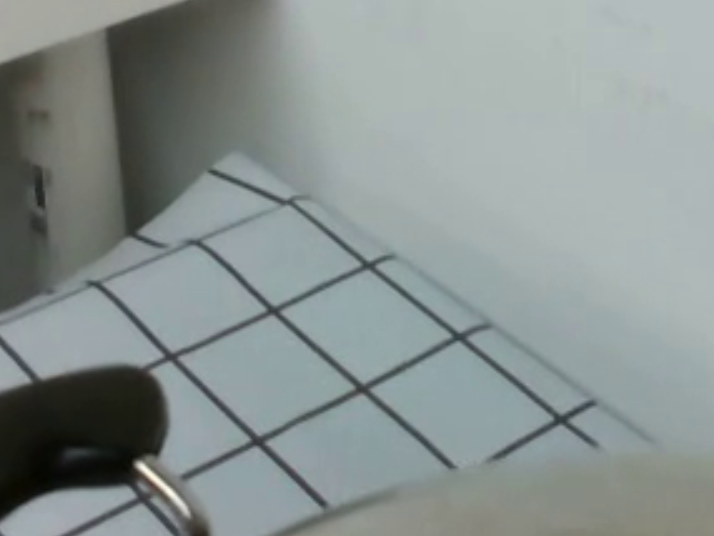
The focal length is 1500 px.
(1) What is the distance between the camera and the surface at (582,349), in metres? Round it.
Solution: 0.52
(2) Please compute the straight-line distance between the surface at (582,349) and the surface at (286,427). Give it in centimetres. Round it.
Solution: 12
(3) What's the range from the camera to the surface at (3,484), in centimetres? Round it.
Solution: 21
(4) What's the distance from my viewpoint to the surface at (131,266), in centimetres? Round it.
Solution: 53
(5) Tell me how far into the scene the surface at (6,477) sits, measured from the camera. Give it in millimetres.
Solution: 213
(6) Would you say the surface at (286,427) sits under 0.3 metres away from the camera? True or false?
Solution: False.
